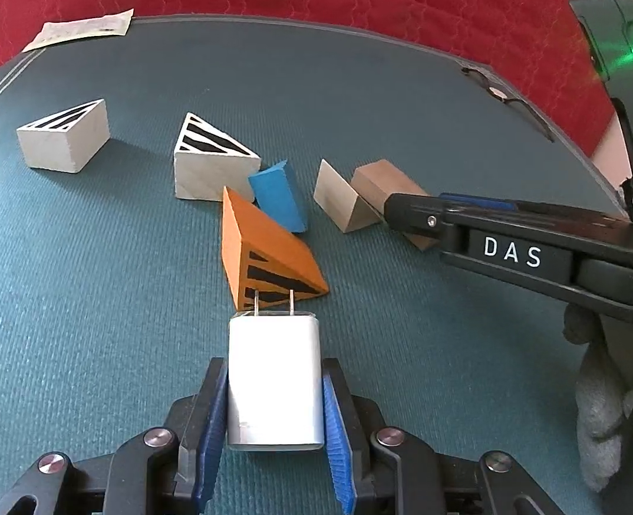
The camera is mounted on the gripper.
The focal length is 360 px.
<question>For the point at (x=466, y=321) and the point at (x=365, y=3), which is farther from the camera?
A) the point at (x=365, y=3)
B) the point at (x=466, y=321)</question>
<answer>A</answer>
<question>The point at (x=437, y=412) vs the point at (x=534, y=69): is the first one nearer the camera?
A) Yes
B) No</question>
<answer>A</answer>
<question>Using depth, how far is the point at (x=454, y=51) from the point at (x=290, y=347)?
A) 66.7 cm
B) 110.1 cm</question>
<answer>A</answer>
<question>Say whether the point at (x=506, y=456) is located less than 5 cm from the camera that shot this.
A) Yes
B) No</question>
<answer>B</answer>
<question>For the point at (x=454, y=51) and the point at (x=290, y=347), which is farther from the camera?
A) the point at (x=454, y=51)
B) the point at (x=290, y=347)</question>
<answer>A</answer>
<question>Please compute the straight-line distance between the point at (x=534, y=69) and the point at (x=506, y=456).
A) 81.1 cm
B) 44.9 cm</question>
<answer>A</answer>
